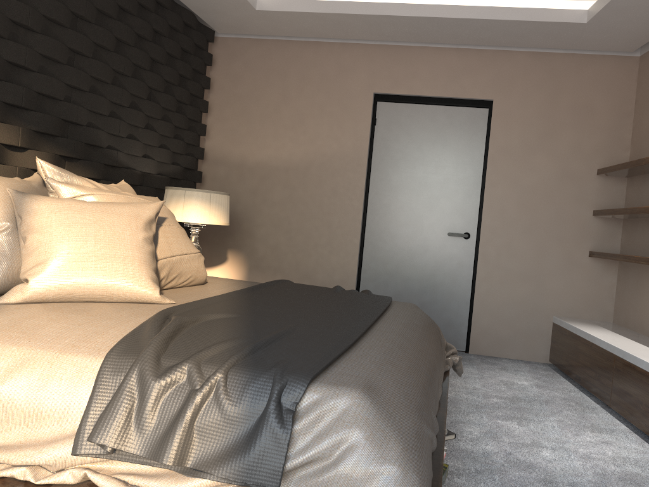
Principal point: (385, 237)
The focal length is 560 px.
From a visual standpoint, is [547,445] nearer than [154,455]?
No

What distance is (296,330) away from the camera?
1.74 metres

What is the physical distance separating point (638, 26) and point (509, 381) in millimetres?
2582

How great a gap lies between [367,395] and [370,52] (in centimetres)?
385

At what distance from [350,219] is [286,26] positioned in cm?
164

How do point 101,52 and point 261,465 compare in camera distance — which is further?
point 101,52

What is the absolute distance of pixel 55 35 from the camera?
3.00 m

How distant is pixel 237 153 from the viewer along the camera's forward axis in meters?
4.88

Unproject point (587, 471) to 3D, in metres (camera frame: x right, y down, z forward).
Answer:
(0.87, 1.01, 2.41)

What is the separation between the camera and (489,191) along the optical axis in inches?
180

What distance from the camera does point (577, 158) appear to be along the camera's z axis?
176 inches

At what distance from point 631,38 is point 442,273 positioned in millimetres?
2272

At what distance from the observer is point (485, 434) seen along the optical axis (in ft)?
9.01

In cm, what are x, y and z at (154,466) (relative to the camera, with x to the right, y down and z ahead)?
(-56, 55, 134)

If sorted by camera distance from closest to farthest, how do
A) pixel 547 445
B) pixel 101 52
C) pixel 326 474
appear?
pixel 326 474 → pixel 547 445 → pixel 101 52

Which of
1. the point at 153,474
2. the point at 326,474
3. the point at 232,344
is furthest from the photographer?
the point at 232,344

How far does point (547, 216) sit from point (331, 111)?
2002 mm

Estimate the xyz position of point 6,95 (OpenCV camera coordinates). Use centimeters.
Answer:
(-183, -69, 269)

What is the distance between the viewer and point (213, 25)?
15.1 feet

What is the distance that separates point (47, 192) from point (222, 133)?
108 inches

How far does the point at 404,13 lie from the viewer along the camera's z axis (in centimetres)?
402

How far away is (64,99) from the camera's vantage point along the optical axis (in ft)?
10.2

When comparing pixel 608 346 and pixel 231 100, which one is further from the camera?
pixel 231 100
